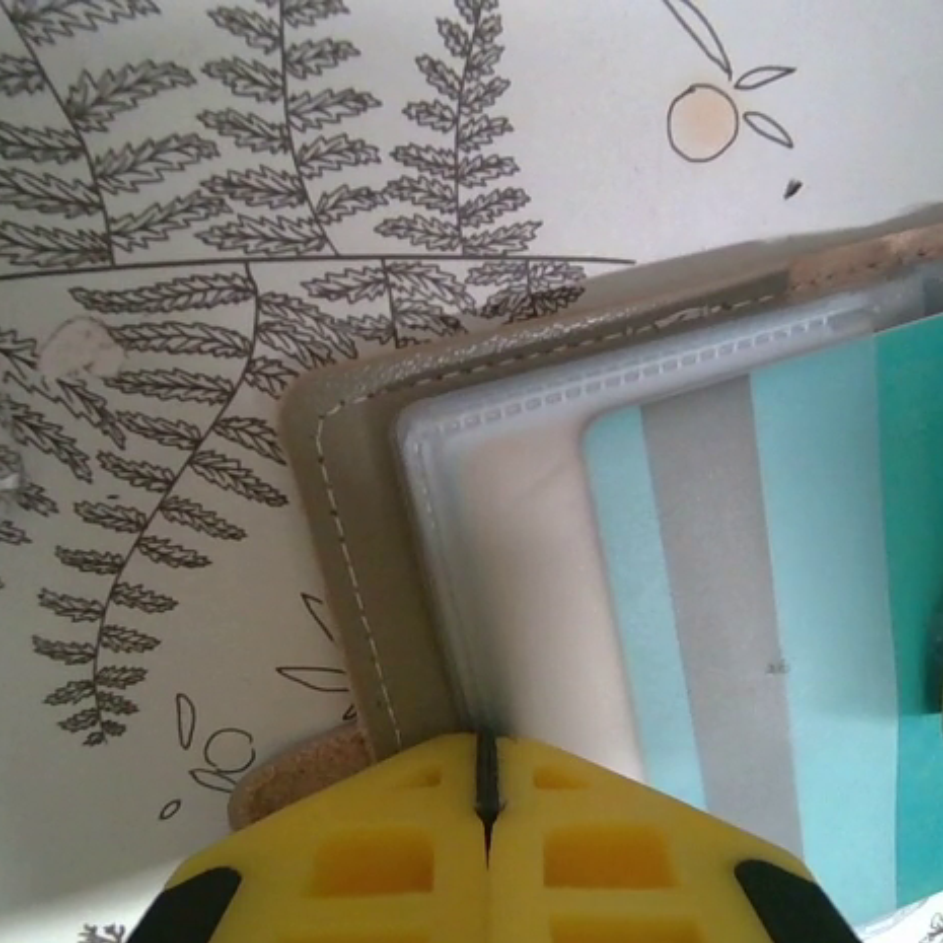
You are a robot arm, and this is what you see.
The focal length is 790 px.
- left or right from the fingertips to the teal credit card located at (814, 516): Right.
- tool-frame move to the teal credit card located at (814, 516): 1.5 inches to the right, 1.1 inches up, 0.5 inches forward.
